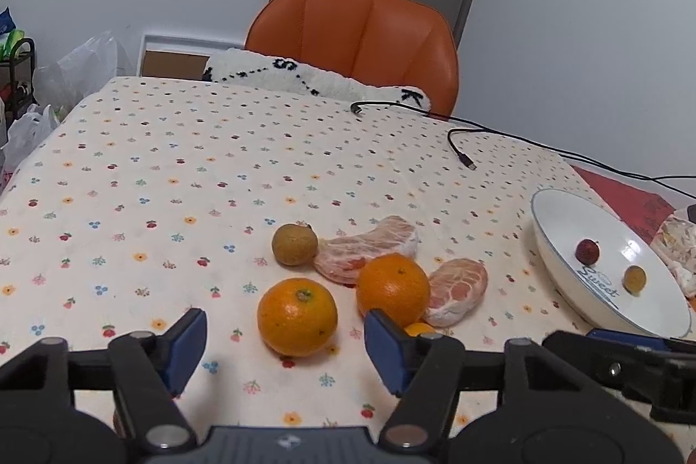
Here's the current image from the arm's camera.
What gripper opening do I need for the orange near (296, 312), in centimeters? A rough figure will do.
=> 4 cm.
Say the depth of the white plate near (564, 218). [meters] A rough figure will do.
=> 0.34 m.
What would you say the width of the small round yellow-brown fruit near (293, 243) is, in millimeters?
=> 27 mm.
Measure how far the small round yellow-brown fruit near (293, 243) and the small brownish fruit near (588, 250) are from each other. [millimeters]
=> 286 mm.
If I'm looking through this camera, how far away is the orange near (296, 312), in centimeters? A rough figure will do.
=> 18 cm.
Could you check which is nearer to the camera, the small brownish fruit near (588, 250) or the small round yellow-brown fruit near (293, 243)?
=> The small round yellow-brown fruit.
